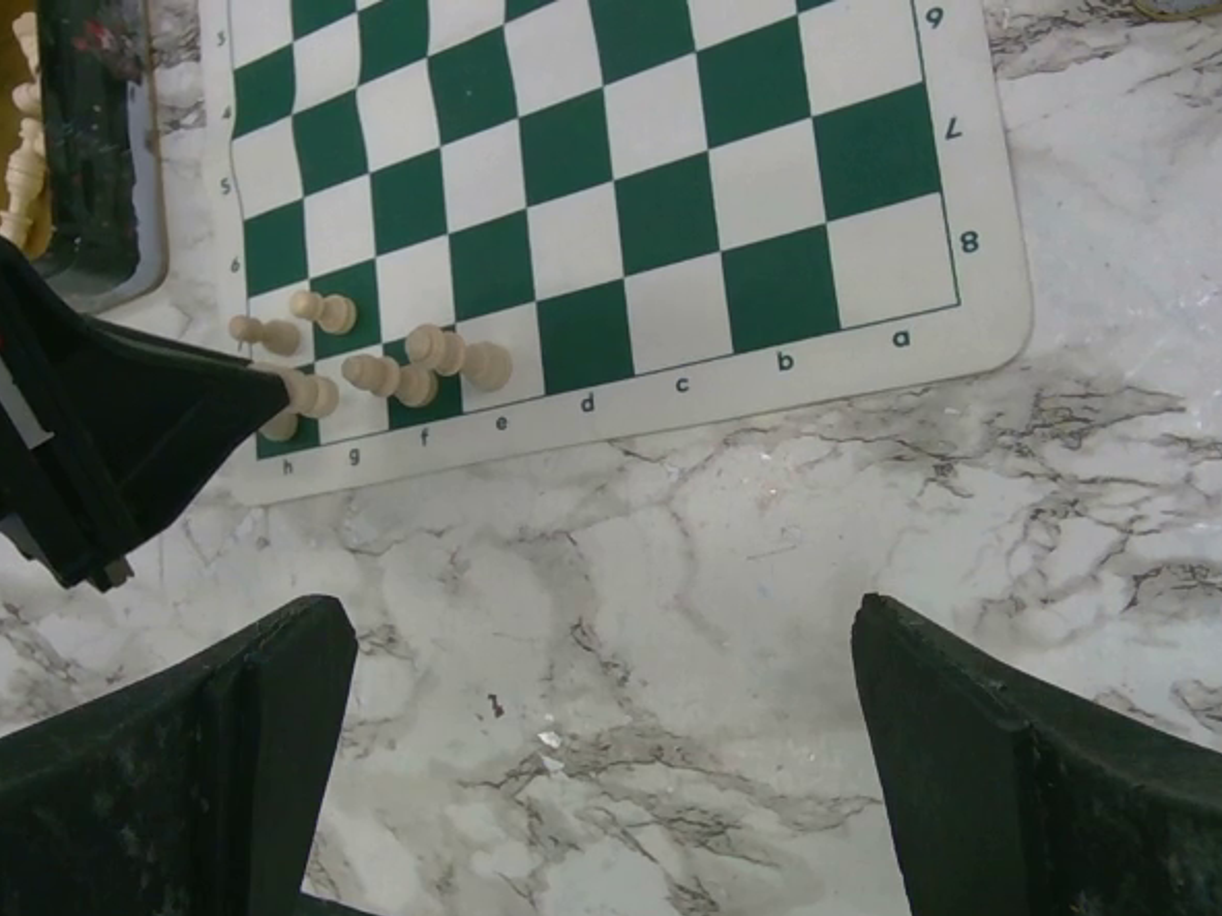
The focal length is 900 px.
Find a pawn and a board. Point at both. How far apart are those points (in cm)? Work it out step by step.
Pawn: at (317, 309), depth: about 35.9 cm
Board: at (677, 191), depth: about 31.8 cm
Offset across the image: about 14.6 cm
Depth offset = 35.9 - 31.8 = 4.1 cm
Straight-line distance = sqrt(offset across the image^2 + depth offset^2) = sqrt(14.6^2 + 4.1^2) = 15.2 cm
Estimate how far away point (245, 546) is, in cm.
40.1
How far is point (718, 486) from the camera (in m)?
0.31
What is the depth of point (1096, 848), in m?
0.07
